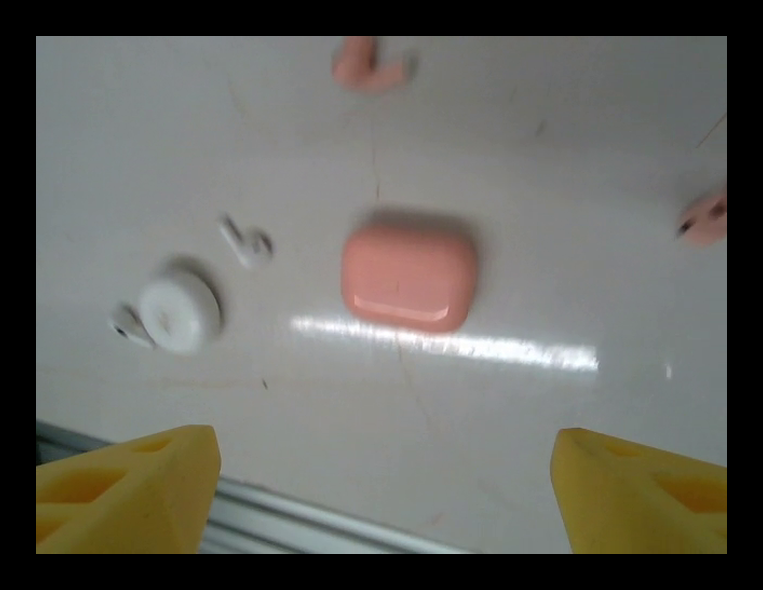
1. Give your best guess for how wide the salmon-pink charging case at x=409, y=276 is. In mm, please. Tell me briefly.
The true width of the salmon-pink charging case at x=409, y=276 is 60 millimetres.
